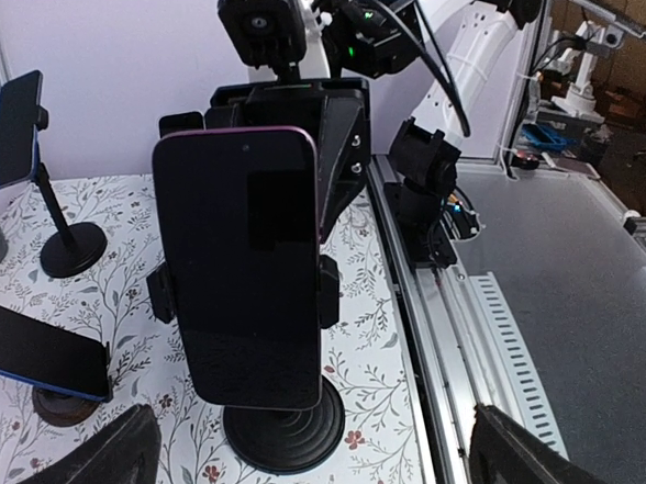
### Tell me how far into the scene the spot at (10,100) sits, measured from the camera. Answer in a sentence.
The spot at (10,100) is at a depth of 12.7 inches.

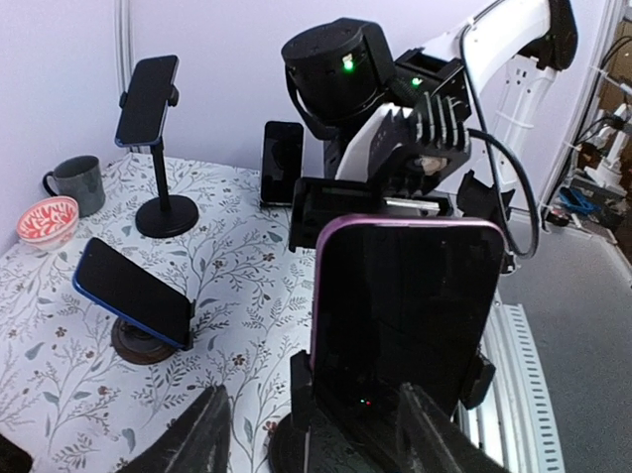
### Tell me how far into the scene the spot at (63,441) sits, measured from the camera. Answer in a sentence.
The spot at (63,441) is at a depth of 9.1 inches.

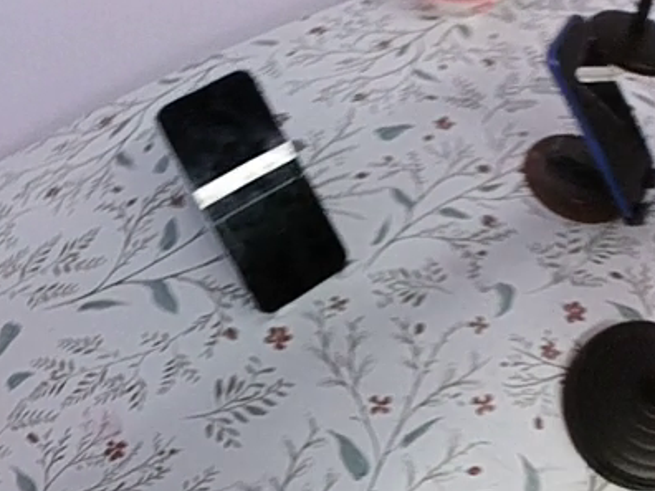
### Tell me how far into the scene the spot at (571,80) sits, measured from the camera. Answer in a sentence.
The spot at (571,80) is at a depth of 13.0 inches.

